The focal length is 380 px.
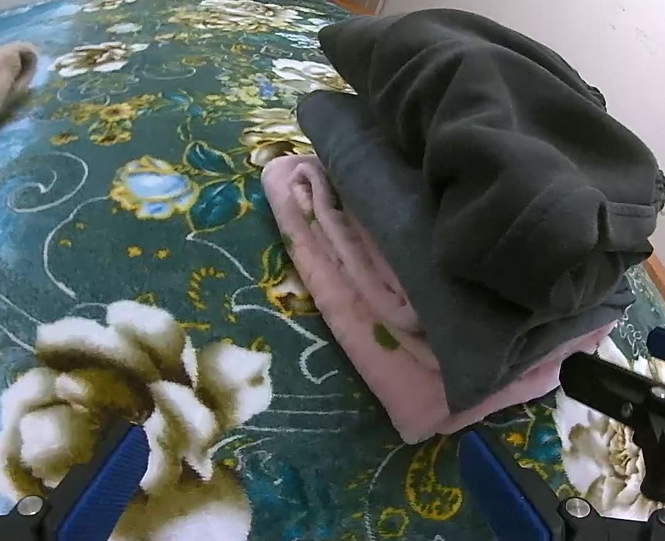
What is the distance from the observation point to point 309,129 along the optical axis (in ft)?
0.76

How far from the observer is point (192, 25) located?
0.61 m

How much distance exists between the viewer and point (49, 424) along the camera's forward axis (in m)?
0.14

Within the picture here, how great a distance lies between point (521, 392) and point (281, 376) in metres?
0.16

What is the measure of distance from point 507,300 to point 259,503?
5.71 inches

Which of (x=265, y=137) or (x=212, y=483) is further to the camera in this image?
(x=265, y=137)

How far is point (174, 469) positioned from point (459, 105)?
0.664 feet

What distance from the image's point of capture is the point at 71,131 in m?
0.31

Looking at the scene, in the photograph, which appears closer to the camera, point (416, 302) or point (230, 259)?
point (416, 302)

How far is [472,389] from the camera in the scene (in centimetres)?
12.6

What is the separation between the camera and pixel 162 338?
0.645ft

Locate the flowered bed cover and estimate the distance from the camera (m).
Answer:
[62,264], 0.208 m

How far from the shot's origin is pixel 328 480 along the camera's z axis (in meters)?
0.17

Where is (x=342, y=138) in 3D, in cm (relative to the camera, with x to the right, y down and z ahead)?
(0.7, -7.3, 19.8)

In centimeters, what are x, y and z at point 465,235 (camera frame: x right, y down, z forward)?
(4.3, -1.2, 11.6)

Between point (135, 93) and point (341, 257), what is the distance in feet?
1.20

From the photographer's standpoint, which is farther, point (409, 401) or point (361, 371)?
point (361, 371)

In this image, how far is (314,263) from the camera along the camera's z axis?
0.762 ft
